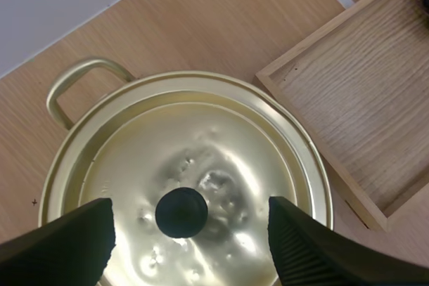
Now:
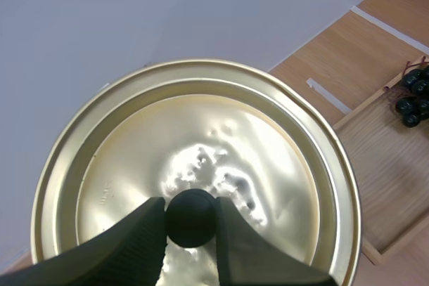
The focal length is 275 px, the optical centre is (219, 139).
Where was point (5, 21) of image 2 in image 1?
out of view
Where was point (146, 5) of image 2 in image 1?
out of view
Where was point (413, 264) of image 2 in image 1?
[417, 225]
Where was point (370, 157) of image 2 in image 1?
[377, 73]
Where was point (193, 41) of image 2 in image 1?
out of view
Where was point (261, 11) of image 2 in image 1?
out of view
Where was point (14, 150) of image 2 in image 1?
out of view
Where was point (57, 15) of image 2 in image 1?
out of view
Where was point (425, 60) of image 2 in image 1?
out of view
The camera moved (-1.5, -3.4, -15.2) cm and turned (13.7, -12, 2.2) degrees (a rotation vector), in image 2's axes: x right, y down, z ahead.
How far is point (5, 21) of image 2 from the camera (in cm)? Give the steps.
Match in image 1: out of view, so can't triangulate
Estimated depth: about 19.6 cm
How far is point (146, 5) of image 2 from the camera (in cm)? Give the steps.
Match in image 1: out of view, so can't triangulate
Estimated depth: about 25.4 cm
